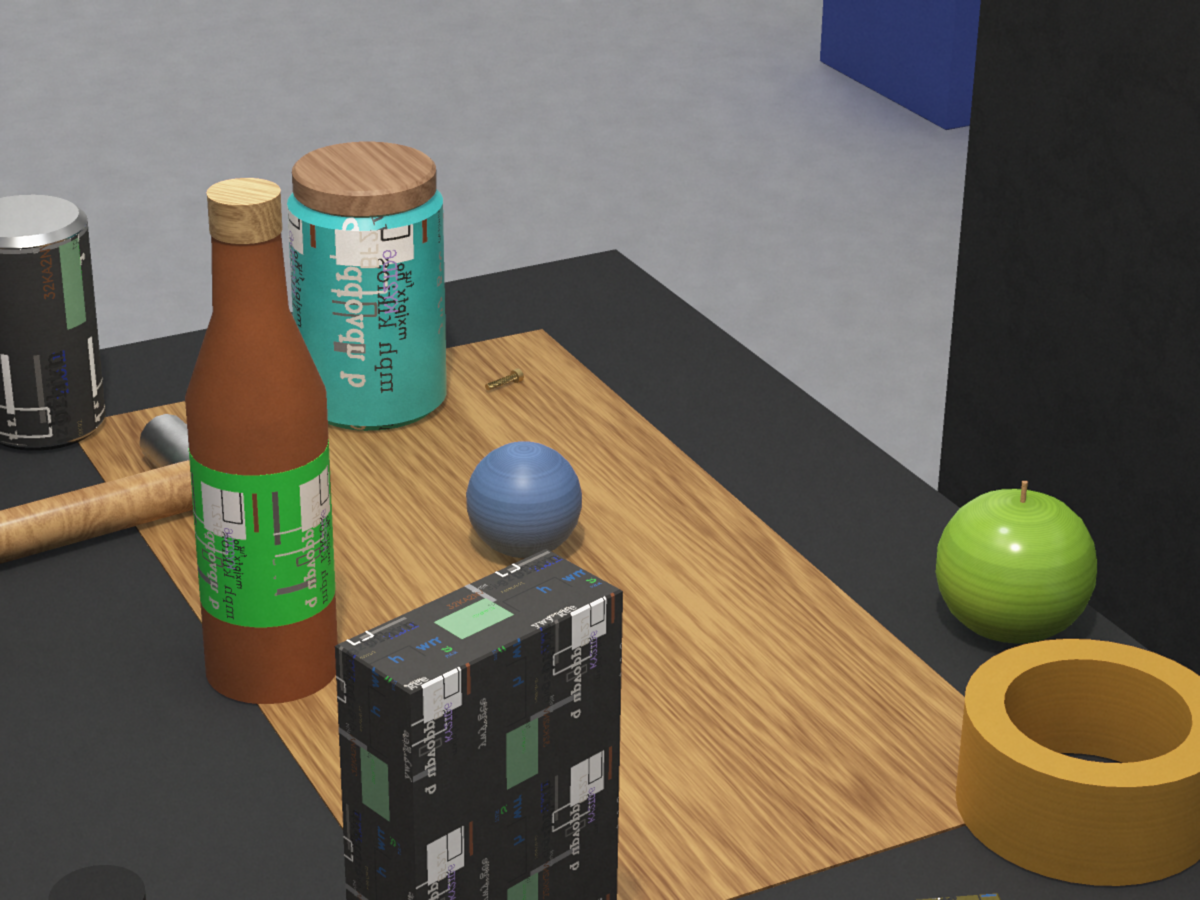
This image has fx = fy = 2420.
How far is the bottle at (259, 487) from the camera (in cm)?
108.6
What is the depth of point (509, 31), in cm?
475.5
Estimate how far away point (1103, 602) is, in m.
1.620
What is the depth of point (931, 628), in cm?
113.7
